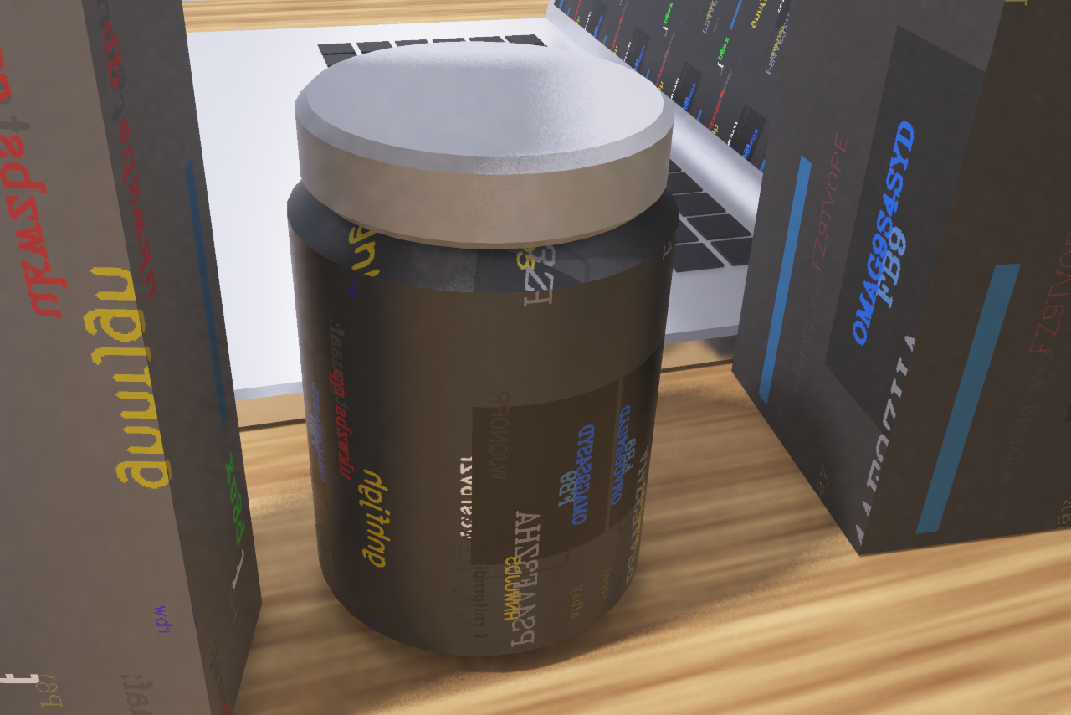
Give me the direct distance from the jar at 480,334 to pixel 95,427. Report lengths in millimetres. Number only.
57

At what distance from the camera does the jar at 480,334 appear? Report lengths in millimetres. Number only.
166

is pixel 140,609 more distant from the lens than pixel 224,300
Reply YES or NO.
NO.

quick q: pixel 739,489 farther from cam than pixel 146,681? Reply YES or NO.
YES.

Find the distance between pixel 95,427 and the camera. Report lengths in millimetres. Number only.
149

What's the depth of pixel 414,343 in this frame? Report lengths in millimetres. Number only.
168

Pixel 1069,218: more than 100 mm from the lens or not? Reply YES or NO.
YES.

